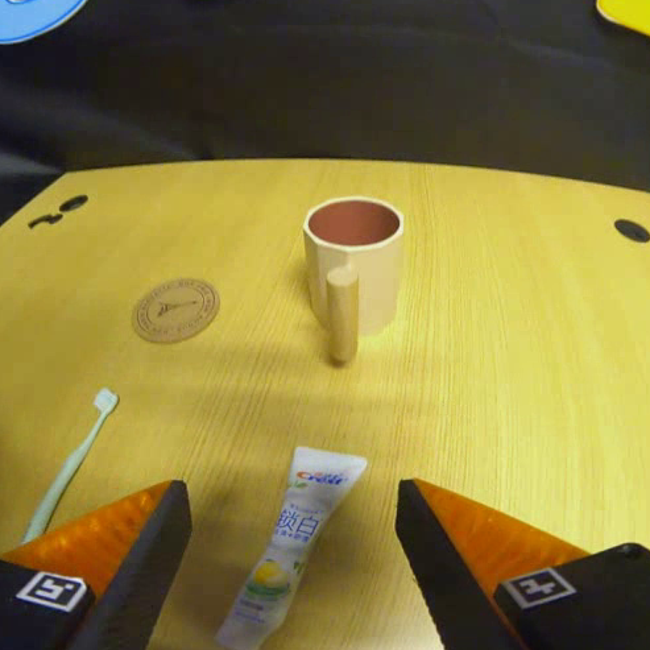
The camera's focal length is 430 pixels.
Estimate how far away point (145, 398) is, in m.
0.34
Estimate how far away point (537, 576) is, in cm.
6.4
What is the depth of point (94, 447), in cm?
30.8
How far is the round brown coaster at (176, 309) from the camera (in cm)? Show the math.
Real span ≈ 9.6 cm
Edges: (134, 326), (218, 294)
Span in the image = √((218 - 134)² + (326 - 294)²) = 90 px
Distance from the camera = focal length · real span / span in the image = 430 · 9.6 / 90 = 45.9 cm
